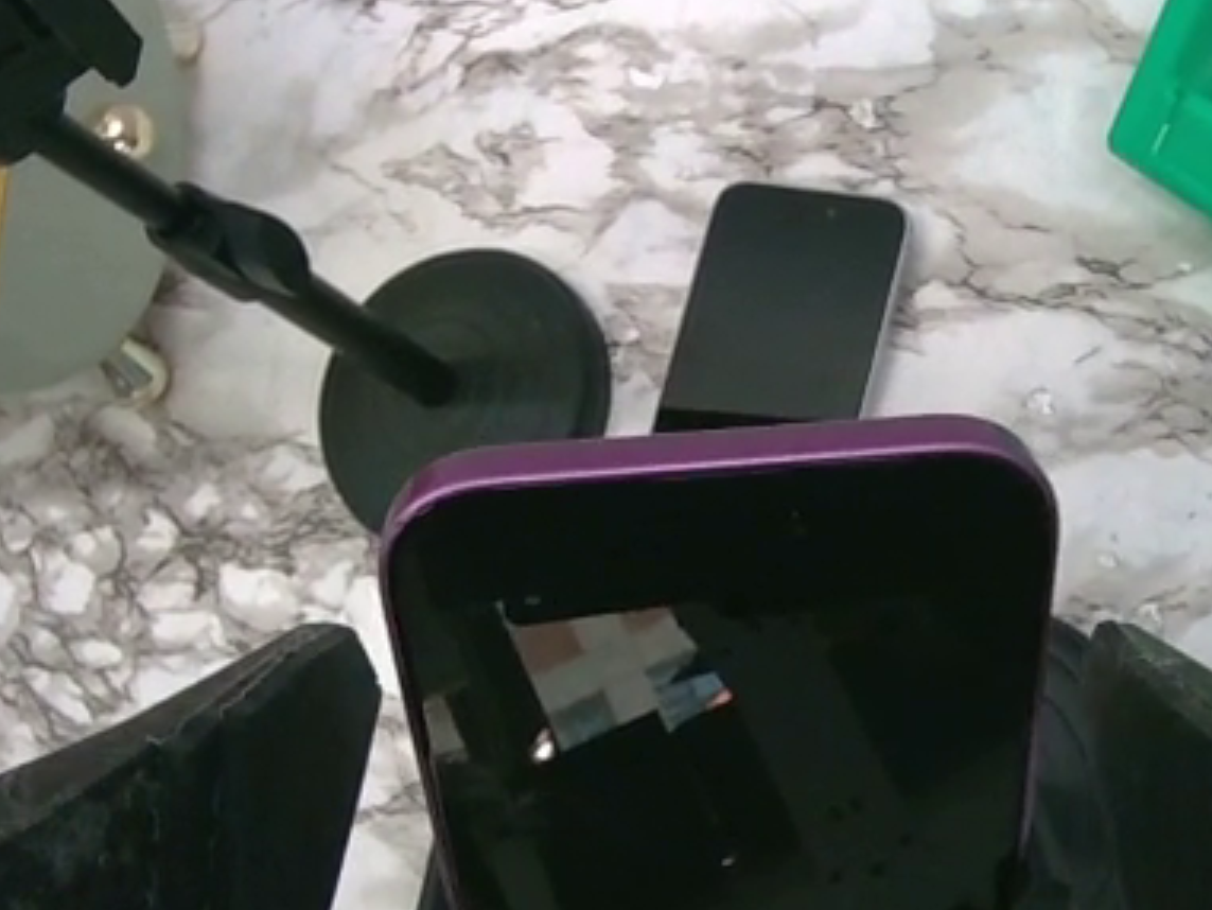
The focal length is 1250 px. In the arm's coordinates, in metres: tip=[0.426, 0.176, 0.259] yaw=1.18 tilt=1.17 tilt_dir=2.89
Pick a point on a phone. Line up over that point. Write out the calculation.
Phone: at (717, 803)
Where the gripper would land: (717, 656)
Gap right in the picture ≈ 0.001 m
Gap up in the picture ≈ -0.017 m
Picture right, in the arm's axes = (cos(yaw), sin(yaw)) = (cos(1.18), sin(1.18)) = (0.381, 0.925)
Picture up, in the arm's axes = (-sin(yaw), cos(yaw)) = (-0.925, 0.381)
Move = gap right × picture right + gap up × picture up = 0.001 × (0.381, 0.925) + (-0.017) × (-0.925, 0.381) = (0.016, -0.006) m
Target = tip + move = (0.426, 0.176) + (0.016, -0.006) = (0.442, 0.170) m
Distance to move = √(0.016² + (-0.006)²) = 0.017 m
Lined up before moving (within 0.02 m)? 0.017 < 0.02, so yes
